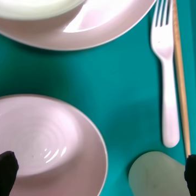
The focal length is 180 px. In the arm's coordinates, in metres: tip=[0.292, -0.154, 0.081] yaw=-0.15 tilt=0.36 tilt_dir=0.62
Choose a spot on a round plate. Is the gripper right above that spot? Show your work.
Round plate: pixel (91, 32)
Where the gripper would land: (80, 119)
Gap right in the picture ≈ 0.011 m
Gap up in the picture ≈ 0.076 m
Picture right, in the arm's axes = (cos(yaw), sin(yaw)) = (cos(-0.15), sin(-0.15)) = (0.989, -0.149)
Picture up, in the arm's axes = (-sin(yaw), cos(yaw)) = (0.149, 0.989)
Move = gap right × picture right + gap up × picture up = 0.011 × (0.989, -0.149) + 0.076 × (0.149, 0.989) = (0.022, 0.074) m
New position = tip + move = (0.292, -0.154) + (0.022, 0.074) = (0.314, -0.080) m
Distance to move = √(0.022² + 0.074²) = 0.077 m
Lined up (within 0.02 m)? 0.077 ≥ 0.02, so no
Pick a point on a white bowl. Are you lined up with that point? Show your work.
White bowl: pixel (17, 144)
Where the gripper would land: (80, 119)
Gap right in the picture ≈ -0.058 m
Gap up in the picture ≈ -0.025 m
Picture right, in the arm's axes = (cos(yaw), sin(yaw)) = (cos(-0.15), sin(-0.15)) = (0.989, -0.149)
Picture up, in the arm's axes = (-sin(yaw), cos(yaw)) = (0.149, 0.989)
Move = gap right × picture right + gap up × picture up = -0.058 × (0.989, -0.149) + (-0.025) × (0.149, 0.989) = (-0.061, -0.016) m
New position = tip + move = (0.292, -0.154) + (-0.061, -0.016) = (0.231, -0.170) m
Distance to move = √((-0.061)² + (-0.016)²) = 0.063 m
Lined up (within 0.02 m)? 0.063 ≥ 0.02, so no
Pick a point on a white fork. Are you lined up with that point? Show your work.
White fork: pixel (169, 81)
Where the gripper would land: (80, 119)
Gap right in the picture ≈ 0.097 m
Gap up in the picture ≈ 0.032 m
Picture right, in the arm's axes = (cos(yaw), sin(yaw)) = (cos(-0.15), sin(-0.15)) = (0.989, -0.149)
Picture up, in the arm's axes = (-sin(yaw), cos(yaw)) = (0.149, 0.989)
Move = gap right × picture right + gap up × picture up = 0.097 × (0.989, -0.149) + 0.032 × (0.149, 0.989) = (0.101, 0.017) m
New position = tip + move = (0.292, -0.154) + (0.101, 0.017) = (0.393, -0.137) m
Distance to move = √(0.101² + 0.017²) = 0.102 m
Lined up (within 0.02 m)? 0.102 ≥ 0.02, so no
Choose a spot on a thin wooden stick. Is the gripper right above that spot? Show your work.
Thin wooden stick: pixel (180, 81)
Where the gripper would land: (80, 119)
Gap right in the picture ≈ 0.115 m
Gap up in the picture ≈ 0.031 m
Picture right, in the arm's axes = (cos(yaw), sin(yaw)) = (cos(-0.15), sin(-0.15)) = (0.989, -0.149)
Picture up, in the arm's axes = (-sin(yaw), cos(yaw)) = (0.149, 0.989)
Move = gap right × picture right + gap up × picture up = 0.115 × (0.989, -0.149) + 0.031 × (0.149, 0.989) = (0.118, 0.014) m
New position = tip + move = (0.292, -0.154) + (0.118, 0.014) = (0.410, -0.140) m
Distance to move = √(0.118² + 0.014²) = 0.119 m
Lined up (within 0.02 m)? 0.119 ≥ 0.02, so no
